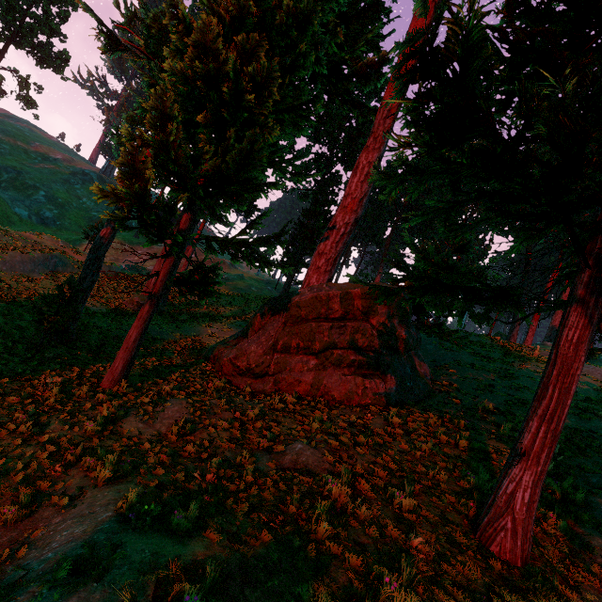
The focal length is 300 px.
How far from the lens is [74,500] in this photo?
553cm

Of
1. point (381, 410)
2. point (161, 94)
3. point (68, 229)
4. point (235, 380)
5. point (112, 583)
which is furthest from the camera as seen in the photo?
point (68, 229)

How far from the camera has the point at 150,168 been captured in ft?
29.9

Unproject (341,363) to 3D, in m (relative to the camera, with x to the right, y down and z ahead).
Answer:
(1.70, 2.60, 12.53)

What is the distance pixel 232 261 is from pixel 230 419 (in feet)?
21.3

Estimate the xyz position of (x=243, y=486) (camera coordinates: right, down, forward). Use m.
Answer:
(-1.14, 3.66, 5.93)

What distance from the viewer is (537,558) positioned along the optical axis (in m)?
5.28

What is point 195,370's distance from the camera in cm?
1487

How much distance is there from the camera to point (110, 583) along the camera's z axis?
10.8ft

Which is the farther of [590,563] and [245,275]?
[245,275]

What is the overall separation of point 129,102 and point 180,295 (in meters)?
87.6

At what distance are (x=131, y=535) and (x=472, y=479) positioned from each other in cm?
695

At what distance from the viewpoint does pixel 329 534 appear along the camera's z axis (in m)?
4.79

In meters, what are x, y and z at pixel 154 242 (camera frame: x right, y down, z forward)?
(-5.52, -2.22, 11.36)

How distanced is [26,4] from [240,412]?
6109cm

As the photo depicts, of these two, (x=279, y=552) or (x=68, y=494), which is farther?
(x=68, y=494)

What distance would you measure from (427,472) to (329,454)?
2.38m

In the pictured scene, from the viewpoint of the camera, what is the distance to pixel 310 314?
42.5ft

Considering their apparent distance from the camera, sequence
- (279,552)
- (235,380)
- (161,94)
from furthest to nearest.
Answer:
(235,380) > (161,94) > (279,552)

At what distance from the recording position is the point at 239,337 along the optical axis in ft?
53.4

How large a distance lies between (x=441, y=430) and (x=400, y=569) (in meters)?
5.87

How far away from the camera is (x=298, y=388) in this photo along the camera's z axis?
12.6 meters

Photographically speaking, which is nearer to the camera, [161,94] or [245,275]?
[161,94]
